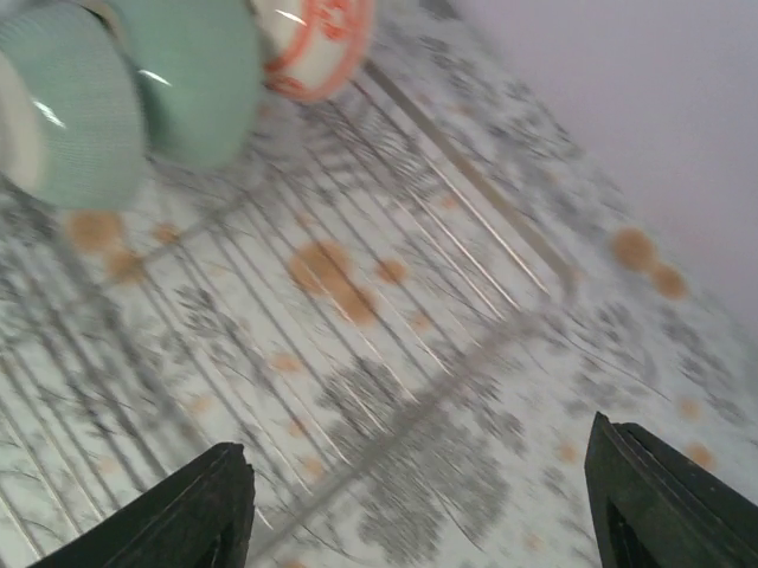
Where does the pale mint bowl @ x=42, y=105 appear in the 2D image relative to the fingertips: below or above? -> In the 2D image, the pale mint bowl @ x=42, y=105 is above the fingertips.
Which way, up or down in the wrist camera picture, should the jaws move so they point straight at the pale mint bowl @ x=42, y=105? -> It's up.
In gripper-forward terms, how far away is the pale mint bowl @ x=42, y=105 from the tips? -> I'd say 17.7 cm.
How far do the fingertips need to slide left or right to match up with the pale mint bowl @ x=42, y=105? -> About 18.1 cm to the left, I think.
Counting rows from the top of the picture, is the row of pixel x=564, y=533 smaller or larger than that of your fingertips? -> The row number is larger for pixel x=564, y=533.
